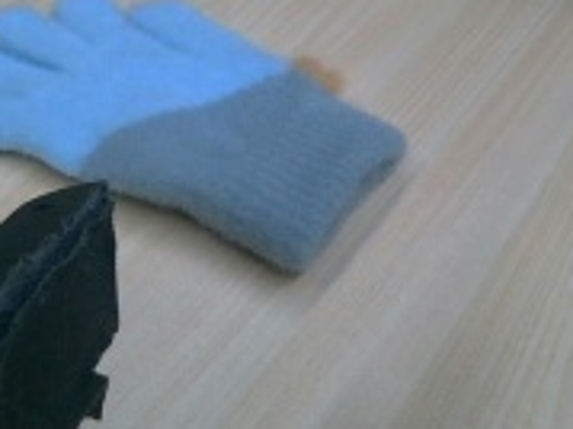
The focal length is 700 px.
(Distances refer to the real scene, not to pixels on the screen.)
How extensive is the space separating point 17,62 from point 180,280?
0.091 m

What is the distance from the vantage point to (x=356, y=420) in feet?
0.513

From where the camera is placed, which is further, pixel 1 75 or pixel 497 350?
pixel 1 75

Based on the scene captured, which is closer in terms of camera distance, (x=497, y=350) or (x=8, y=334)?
(x=8, y=334)

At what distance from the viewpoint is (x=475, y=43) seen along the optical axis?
0.240m

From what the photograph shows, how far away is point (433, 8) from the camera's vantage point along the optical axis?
0.251m

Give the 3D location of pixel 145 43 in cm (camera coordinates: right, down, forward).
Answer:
(-4.4, -5.4, 21.8)

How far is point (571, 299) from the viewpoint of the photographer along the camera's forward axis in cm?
17.7

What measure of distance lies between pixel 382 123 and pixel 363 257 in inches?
1.57

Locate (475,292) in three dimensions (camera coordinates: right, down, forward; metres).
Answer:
(0.049, 0.020, 0.178)

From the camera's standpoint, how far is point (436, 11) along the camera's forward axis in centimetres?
25.0

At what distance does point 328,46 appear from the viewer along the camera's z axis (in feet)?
0.769

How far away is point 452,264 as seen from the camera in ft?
0.599

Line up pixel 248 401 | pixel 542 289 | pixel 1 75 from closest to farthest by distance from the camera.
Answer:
pixel 248 401 → pixel 542 289 → pixel 1 75

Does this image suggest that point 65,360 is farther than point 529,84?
No

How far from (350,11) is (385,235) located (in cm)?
9.9

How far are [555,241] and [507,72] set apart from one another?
0.230 ft

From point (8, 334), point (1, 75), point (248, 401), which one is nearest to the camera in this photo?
point (8, 334)

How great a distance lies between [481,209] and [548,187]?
2.3cm

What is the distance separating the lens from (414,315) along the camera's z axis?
17.3 centimetres

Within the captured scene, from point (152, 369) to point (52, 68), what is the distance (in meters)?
0.102

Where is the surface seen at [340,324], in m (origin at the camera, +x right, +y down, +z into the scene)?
(0.013, 0.027, 0.171)

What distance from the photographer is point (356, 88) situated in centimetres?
22.2
